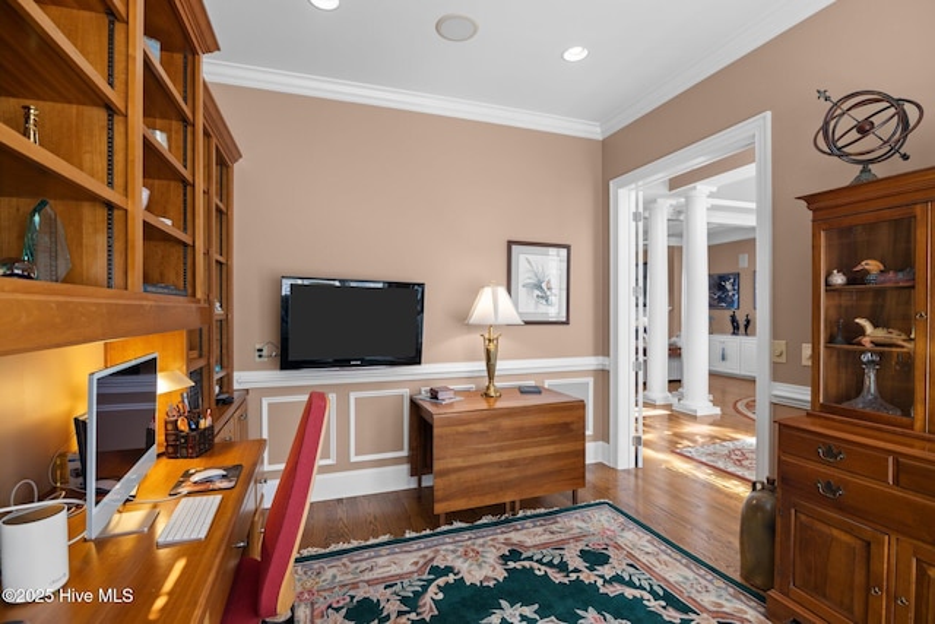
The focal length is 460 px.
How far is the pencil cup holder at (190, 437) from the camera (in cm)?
187.6
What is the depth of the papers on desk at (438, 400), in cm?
309.2
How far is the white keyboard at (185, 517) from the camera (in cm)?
131.0
